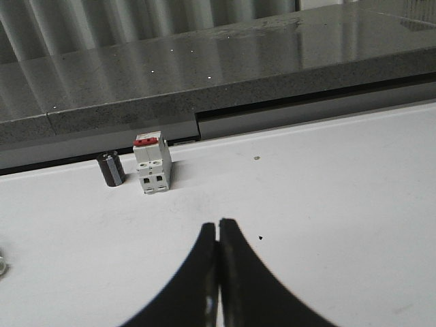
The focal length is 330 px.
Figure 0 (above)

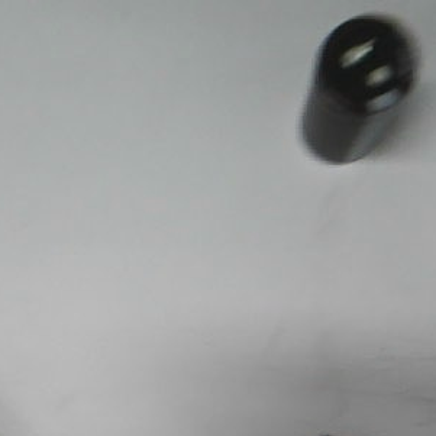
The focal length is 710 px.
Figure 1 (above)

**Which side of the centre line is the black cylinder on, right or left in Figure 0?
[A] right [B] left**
B

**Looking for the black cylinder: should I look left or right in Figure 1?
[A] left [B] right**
B

